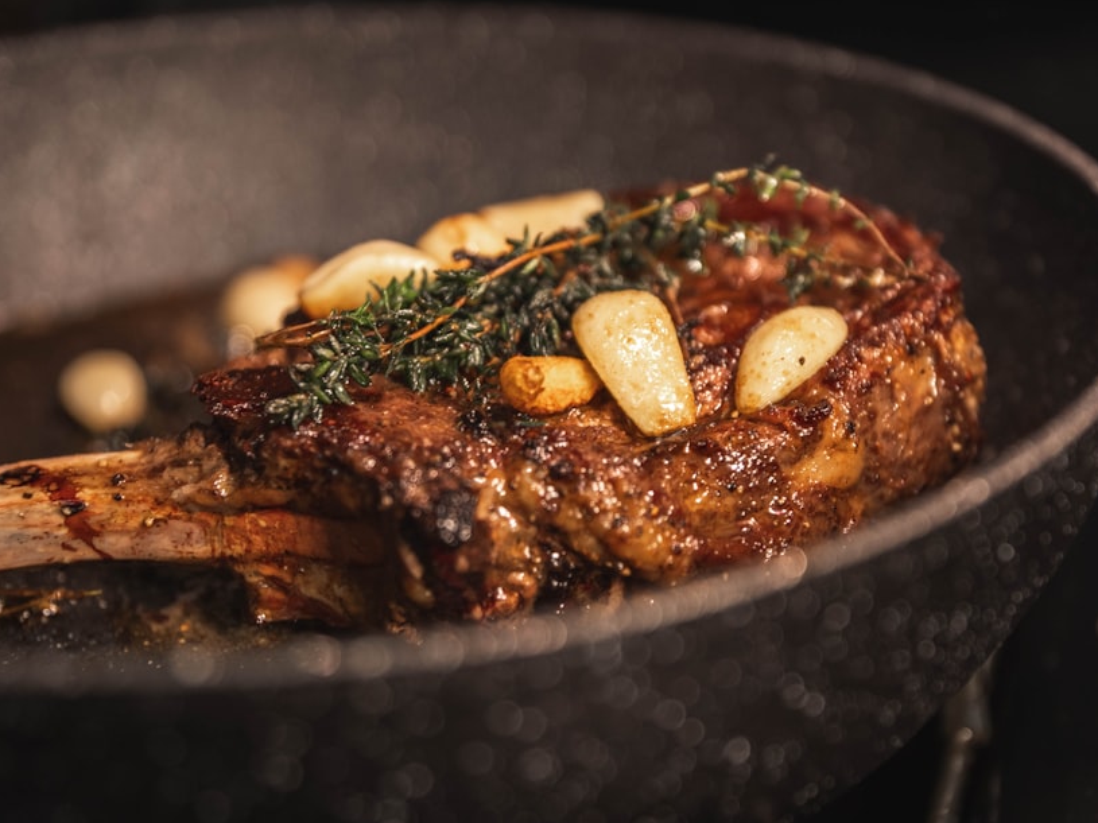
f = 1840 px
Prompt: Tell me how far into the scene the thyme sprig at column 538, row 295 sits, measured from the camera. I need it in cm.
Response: 38.8cm

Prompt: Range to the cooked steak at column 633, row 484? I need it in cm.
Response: 35.8cm

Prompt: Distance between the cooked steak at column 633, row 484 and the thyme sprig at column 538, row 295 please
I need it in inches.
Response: 2.0in

